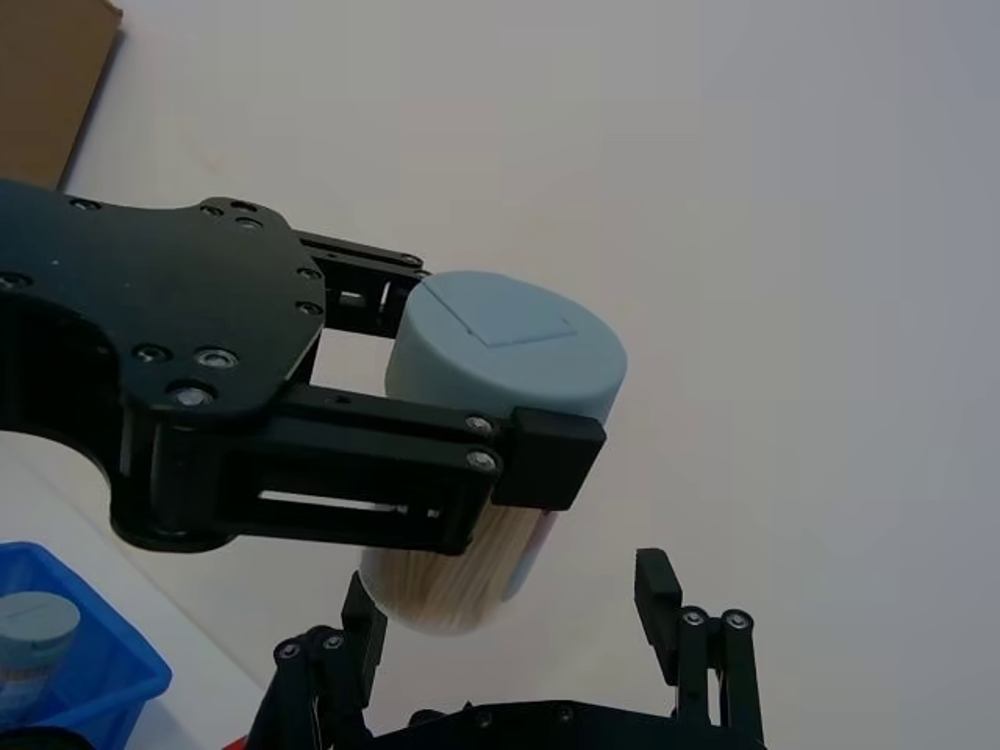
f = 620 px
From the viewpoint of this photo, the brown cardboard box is 668mm away.
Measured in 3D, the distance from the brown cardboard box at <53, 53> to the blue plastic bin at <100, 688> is 657mm.
